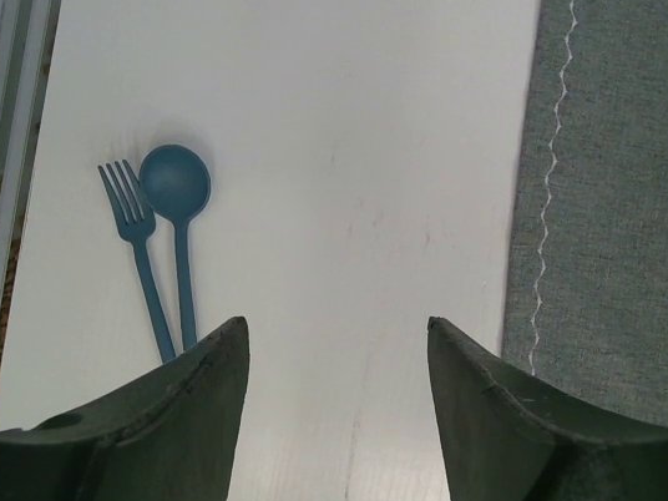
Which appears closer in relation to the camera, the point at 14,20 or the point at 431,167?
the point at 431,167

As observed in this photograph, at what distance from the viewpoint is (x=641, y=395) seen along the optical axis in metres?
0.31

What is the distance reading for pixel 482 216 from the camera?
311 mm

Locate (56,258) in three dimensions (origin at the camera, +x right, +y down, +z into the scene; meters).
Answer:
(-0.173, 0.005, 0.304)

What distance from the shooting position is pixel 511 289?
1.012 ft

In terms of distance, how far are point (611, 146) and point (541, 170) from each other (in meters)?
0.05

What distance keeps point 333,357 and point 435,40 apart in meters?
0.21

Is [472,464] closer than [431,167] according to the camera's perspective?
Yes

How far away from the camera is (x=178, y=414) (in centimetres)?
8.6

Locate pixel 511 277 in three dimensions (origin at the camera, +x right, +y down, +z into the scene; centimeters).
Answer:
(11.4, 1.7, 30.9)

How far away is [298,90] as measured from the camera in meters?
0.31

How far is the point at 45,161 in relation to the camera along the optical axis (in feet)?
1.00

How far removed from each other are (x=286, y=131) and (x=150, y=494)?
0.26 metres

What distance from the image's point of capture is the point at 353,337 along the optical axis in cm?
30.7

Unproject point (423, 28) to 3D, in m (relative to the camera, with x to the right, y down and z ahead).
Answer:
(0.058, -0.143, 0.316)

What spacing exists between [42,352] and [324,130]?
22.5 centimetres

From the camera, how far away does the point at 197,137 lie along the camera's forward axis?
30.9cm

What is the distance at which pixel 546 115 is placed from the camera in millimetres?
314

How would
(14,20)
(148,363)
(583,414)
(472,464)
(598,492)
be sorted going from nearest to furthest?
1. (598,492)
2. (583,414)
3. (472,464)
4. (148,363)
5. (14,20)

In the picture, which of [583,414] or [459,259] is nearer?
[583,414]

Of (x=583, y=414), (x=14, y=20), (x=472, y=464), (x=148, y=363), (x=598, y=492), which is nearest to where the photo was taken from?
(x=598, y=492)

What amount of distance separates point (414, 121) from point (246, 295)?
15.4 cm

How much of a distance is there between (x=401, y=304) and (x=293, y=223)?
86 mm
